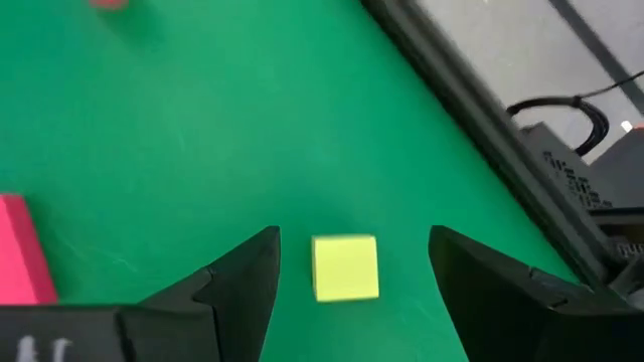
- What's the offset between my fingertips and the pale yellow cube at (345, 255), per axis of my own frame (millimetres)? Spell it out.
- Left one millimetre, down thirty-one millimetres and forward thirty-eight millimetres.
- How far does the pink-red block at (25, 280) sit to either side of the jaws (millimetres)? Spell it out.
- Left one hundred fifty-six millimetres.
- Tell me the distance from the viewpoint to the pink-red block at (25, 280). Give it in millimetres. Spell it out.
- One hundred fifty-eight millimetres.
